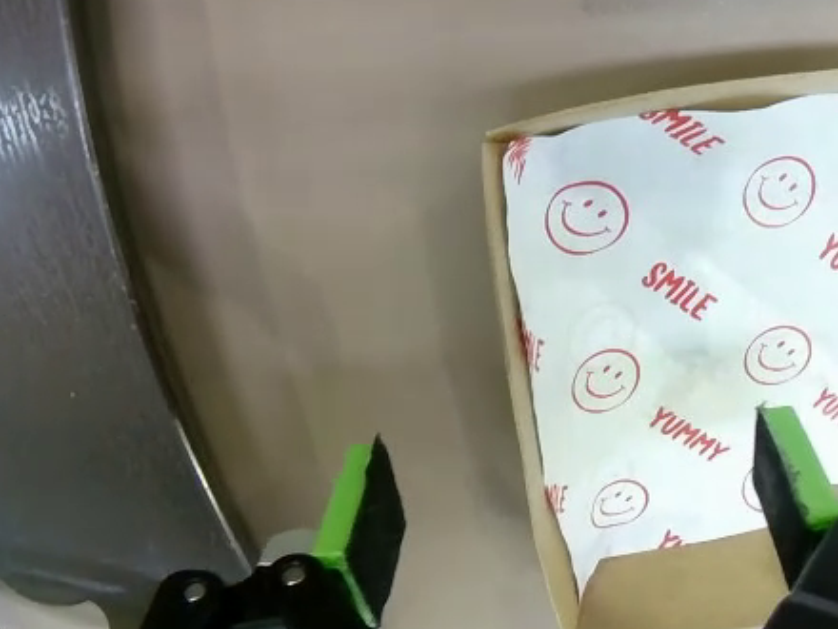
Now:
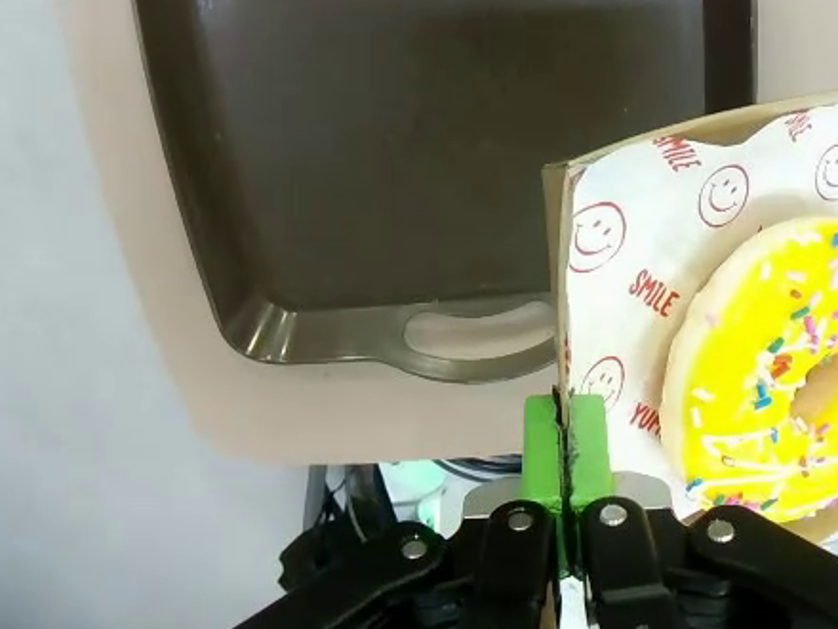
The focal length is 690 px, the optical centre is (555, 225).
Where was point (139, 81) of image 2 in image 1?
out of view
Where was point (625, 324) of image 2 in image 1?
moved
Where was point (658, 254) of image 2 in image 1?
moved
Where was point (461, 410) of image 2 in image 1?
out of view
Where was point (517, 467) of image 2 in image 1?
out of view
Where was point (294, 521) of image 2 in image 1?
hidden
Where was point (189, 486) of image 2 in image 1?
hidden
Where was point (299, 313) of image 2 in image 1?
out of view
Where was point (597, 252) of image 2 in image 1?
moved
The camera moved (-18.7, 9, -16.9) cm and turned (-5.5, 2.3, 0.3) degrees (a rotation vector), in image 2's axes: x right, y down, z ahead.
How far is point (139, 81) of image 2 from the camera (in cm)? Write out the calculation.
Match in image 1: out of view, so can't triangulate
Depth by eye ≈ 31.2 cm
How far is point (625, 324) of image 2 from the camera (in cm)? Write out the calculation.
Match in image 1: it moved, so can't triangulate
Depth by eye ≈ 15.3 cm
